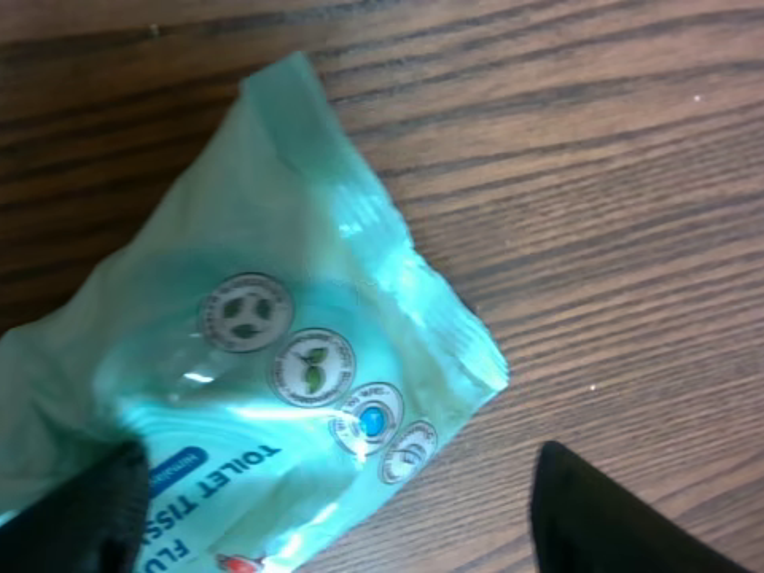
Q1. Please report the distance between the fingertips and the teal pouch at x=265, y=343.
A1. Close to 30 millimetres.

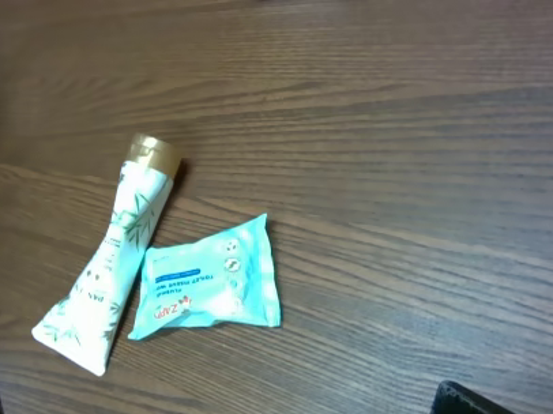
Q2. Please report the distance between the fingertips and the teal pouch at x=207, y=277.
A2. Close to 249 millimetres.

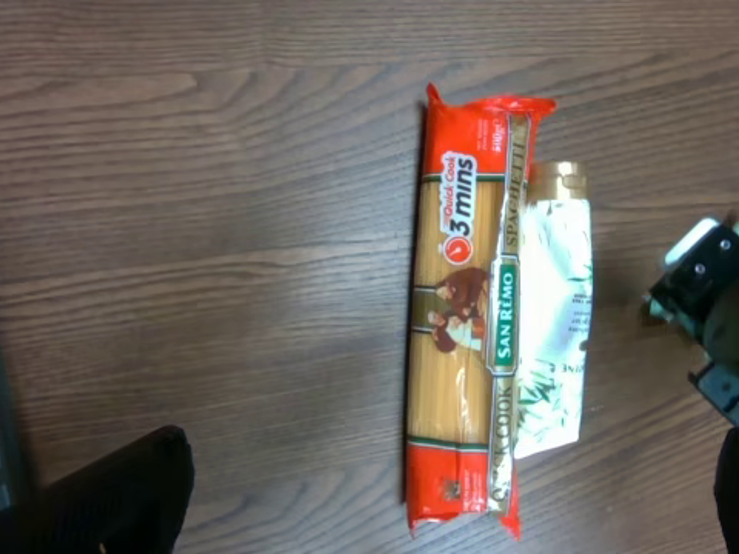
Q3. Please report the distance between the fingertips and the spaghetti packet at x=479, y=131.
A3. Close to 274 millimetres.

